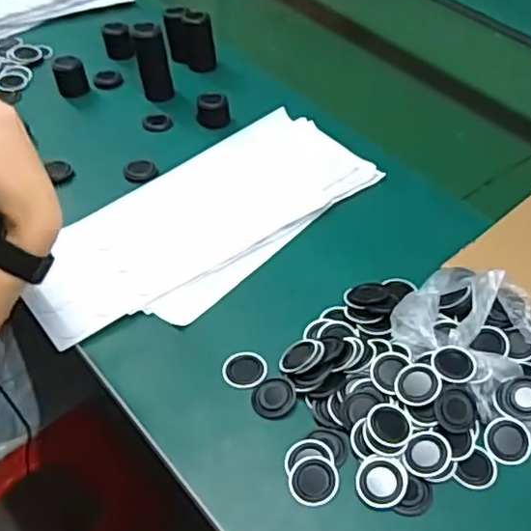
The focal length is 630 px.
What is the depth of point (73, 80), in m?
0.825
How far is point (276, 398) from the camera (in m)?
0.545
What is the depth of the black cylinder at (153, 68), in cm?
82.9
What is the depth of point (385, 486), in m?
0.495
